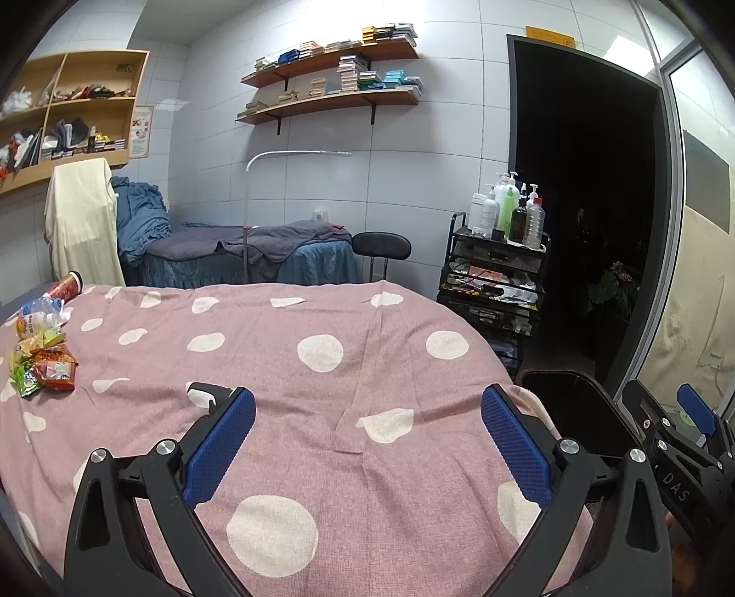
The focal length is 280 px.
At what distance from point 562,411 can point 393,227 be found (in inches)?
49.18

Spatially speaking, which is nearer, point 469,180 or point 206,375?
point 206,375

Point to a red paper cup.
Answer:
[67, 287]

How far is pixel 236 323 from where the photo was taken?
0.47m

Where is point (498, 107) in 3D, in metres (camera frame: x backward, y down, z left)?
(-1.037, -1.008, -0.647)

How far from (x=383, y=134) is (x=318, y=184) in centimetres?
50.2

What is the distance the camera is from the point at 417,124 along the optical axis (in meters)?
1.24

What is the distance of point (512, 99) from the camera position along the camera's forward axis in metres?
0.99

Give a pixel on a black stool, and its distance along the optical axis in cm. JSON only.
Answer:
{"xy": [381, 246], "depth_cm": 143.0}

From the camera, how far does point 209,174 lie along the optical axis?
76.79 inches

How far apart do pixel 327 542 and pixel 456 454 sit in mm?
131

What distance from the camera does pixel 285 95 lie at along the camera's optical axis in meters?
1.27

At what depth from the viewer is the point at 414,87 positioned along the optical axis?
1050mm

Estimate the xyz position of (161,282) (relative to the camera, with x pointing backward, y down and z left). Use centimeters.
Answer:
(-135.1, -15.5, 123.9)

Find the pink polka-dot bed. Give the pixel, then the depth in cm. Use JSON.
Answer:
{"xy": [322, 391], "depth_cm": 35.7}

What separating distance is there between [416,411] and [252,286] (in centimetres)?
49.1

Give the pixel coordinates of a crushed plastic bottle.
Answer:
[39,315]

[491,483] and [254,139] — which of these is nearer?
[491,483]

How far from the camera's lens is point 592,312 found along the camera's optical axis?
1806 mm

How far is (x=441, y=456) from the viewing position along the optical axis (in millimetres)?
214

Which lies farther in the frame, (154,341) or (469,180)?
(469,180)
